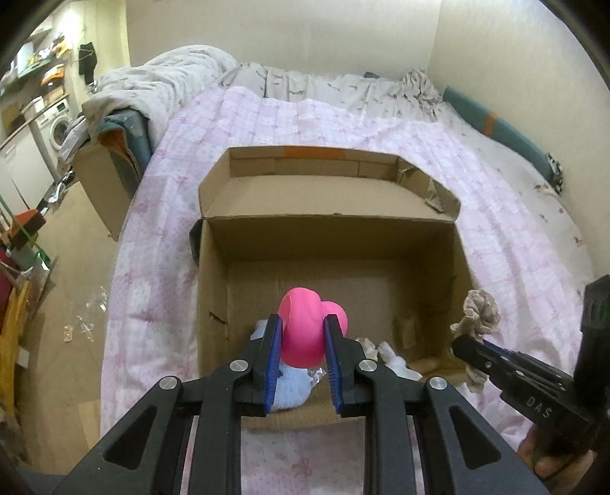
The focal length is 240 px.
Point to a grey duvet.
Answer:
[152,79]

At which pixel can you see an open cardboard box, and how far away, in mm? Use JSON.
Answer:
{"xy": [331, 236], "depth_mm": 256}

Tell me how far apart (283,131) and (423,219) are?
530 millimetres

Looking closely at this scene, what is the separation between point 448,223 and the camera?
241 mm

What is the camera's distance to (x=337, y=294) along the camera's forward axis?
0.976 ft

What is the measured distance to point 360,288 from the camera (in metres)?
0.305

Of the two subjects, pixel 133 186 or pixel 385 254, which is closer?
pixel 385 254

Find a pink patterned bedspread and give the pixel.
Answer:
(514, 236)

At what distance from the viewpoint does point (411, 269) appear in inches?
12.78

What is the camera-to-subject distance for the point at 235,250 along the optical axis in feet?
0.869

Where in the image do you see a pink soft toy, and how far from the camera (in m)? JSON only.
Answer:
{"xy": [305, 327], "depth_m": 0.117}

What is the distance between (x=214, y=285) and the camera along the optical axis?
218mm

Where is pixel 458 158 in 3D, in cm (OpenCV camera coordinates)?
(53.0, -34.2, 61.6)

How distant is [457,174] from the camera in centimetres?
55.2

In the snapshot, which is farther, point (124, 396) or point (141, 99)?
point (141, 99)

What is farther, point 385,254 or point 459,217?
point 459,217

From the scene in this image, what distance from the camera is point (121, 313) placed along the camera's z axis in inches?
10.66

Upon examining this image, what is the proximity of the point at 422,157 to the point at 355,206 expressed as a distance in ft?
1.683

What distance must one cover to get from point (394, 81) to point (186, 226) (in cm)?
153.4

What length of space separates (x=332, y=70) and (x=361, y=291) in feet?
5.185

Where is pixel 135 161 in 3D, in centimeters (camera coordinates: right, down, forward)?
(-33.4, -19.6, 35.3)
